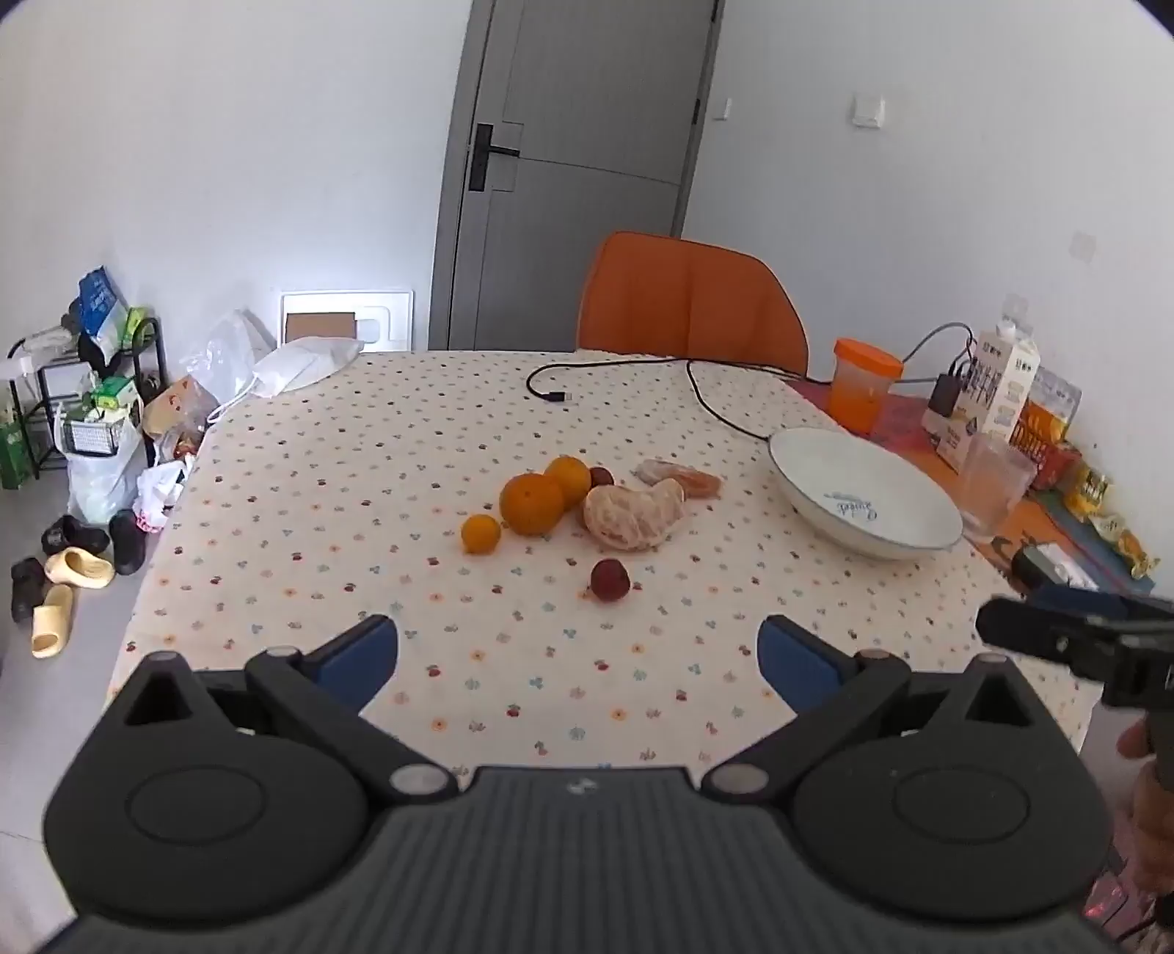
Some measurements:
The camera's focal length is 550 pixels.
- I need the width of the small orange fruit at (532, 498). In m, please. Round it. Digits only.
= 0.04
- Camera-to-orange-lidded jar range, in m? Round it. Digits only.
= 0.63
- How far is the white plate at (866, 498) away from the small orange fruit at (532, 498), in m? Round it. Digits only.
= 0.34
